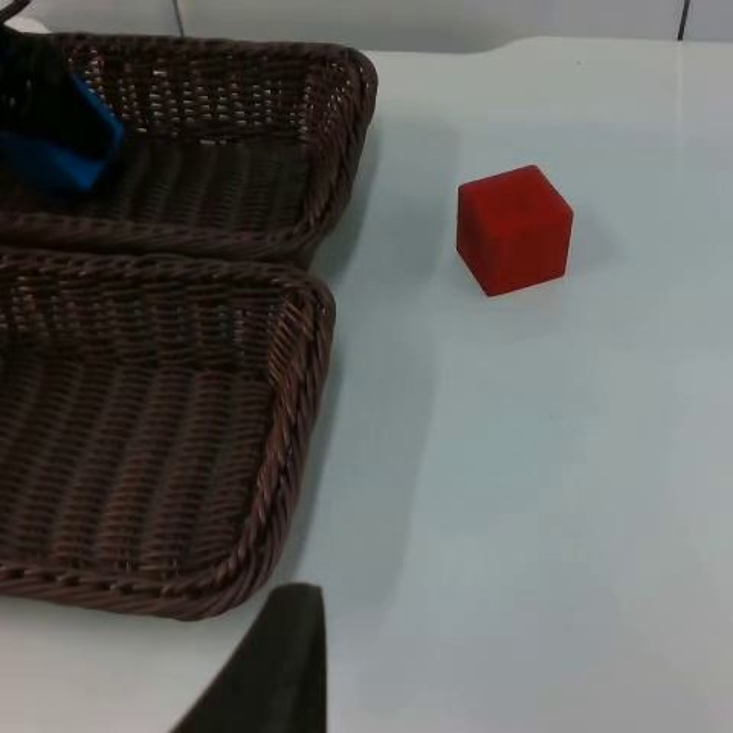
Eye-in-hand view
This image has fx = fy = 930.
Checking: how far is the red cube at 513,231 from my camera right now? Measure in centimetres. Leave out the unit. 50.9
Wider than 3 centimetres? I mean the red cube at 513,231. yes
